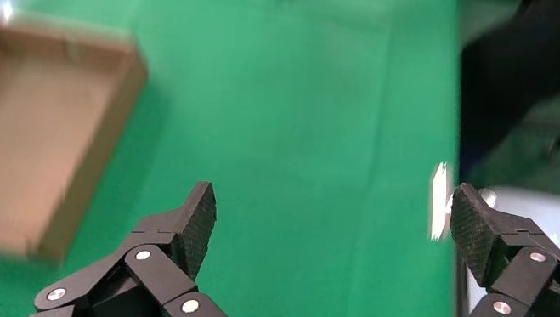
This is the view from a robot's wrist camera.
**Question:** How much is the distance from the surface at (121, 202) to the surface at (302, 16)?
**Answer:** about 333 millimeters

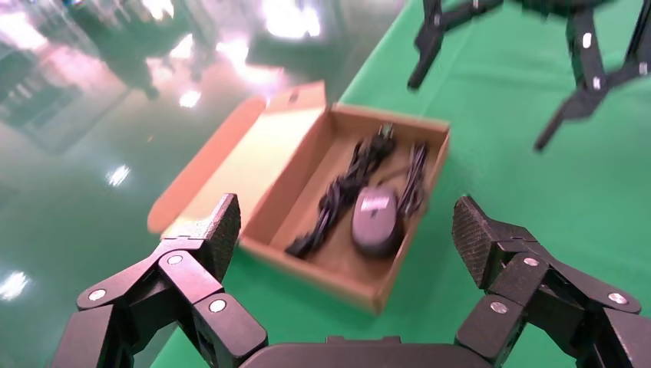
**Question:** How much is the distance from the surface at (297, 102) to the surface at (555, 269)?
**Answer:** about 525 millimeters

